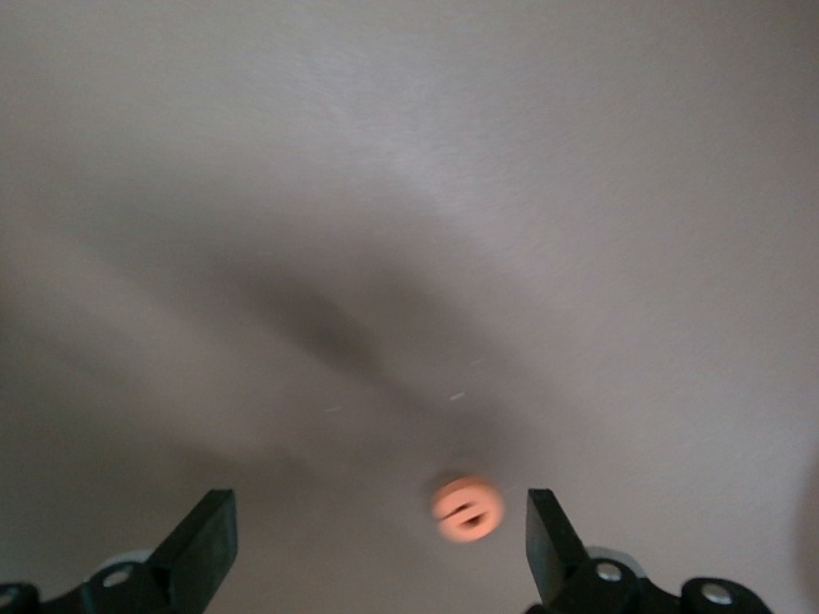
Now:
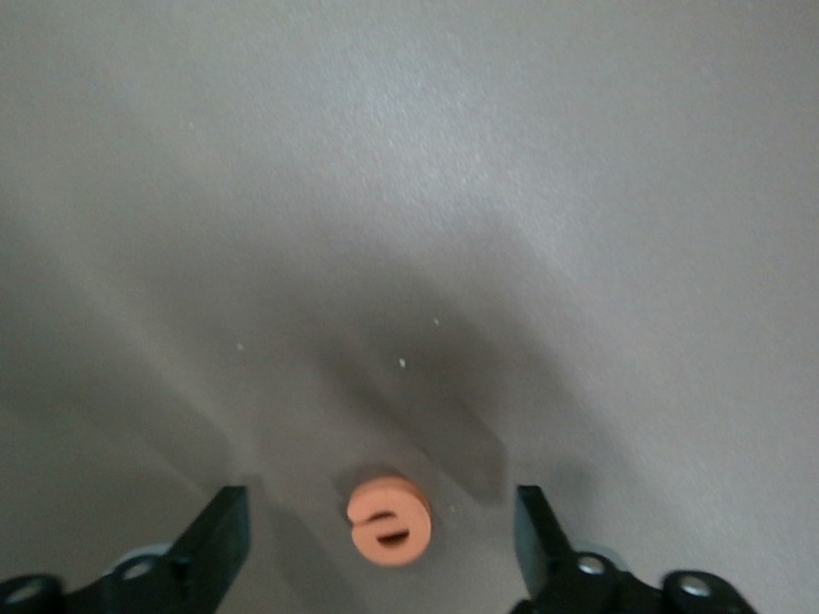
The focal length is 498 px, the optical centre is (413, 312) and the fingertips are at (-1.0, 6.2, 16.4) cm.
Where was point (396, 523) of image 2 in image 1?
[473, 511]
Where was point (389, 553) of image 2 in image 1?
[472, 530]
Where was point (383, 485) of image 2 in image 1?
[458, 486]
